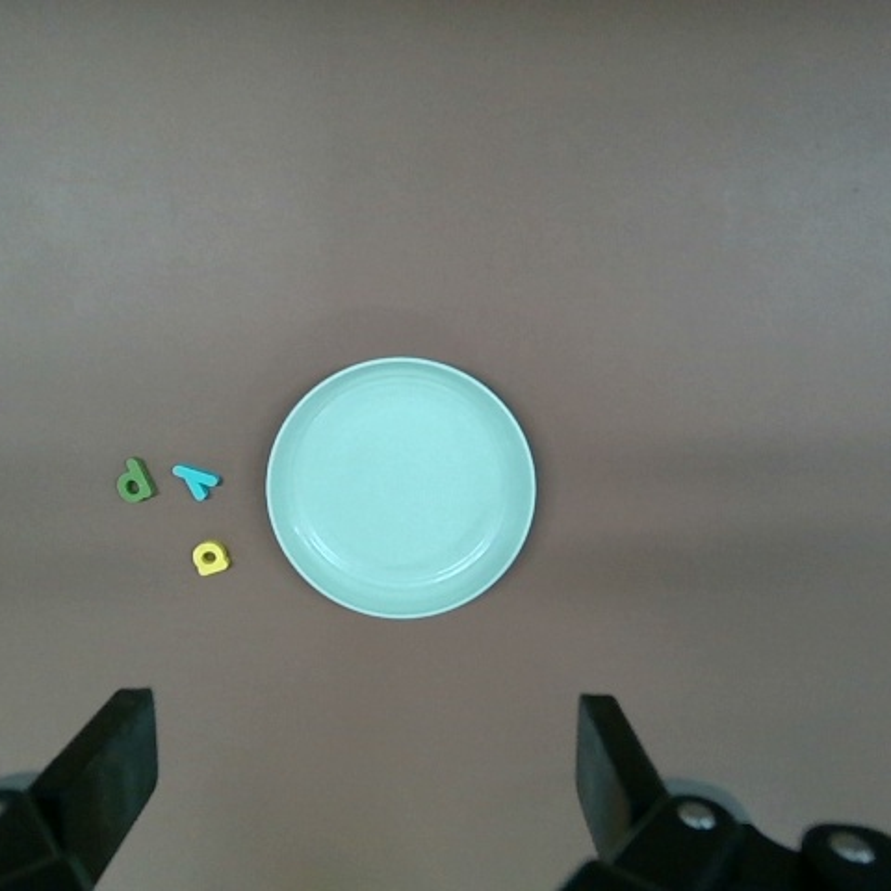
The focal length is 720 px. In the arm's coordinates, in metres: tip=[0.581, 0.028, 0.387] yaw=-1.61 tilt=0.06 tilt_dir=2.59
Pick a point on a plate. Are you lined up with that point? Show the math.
Plate: pixel (401, 472)
Going straight down, the gripper lands at: (415, 442)
Offset right in the picture ≈ -0.010 m
Offset up in the picture ≈ -0.023 m
Picture right, in the arm's axes = (cos(yaw), sin(yaw)) = (cos(-1.61), sin(-1.61)) = (-0.039, -0.999)
Picture up, in the arm's axes = (-sin(yaw), cos(yaw)) = (0.999, -0.039)
Move = offset right * picture right + offset up * picture up = -0.010 * (-0.039, -0.999) + (-0.023) * (0.999, -0.039) = (-0.023, 0.011) m
Goal = tip + move = (0.581, 0.028) + (-0.023, 0.011) = (0.558, 0.039) m
Length of the move = sqrt((-0.023)^2 + 0.011^2) = 0.025 m
Lined up (within 0.02 m)? 0.025 >= 0.02, so no
